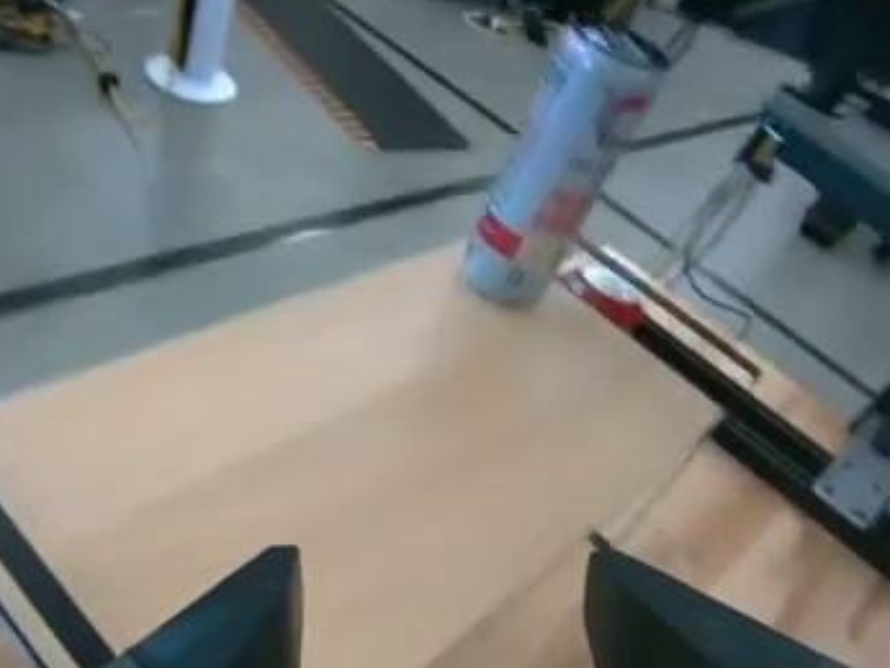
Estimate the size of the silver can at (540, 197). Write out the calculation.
Real size: about 15.8 cm
Endpoints: (490, 299), (624, 30)
Apparent size = sqrt((624 - 490)^2 + (299 - 30)^2) = 301 px
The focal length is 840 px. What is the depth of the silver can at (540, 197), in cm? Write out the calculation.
Depth = focal length * real size / apparent size = 840 * 15.8 / 301 = 44.1 cm
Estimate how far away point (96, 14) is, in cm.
282.8
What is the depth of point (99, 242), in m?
2.02
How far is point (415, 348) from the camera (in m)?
0.45
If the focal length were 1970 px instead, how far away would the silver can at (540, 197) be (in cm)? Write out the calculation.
Depth = focal length * real size / apparent size = 1970 * 15.8 / 301 = 103.4 cm
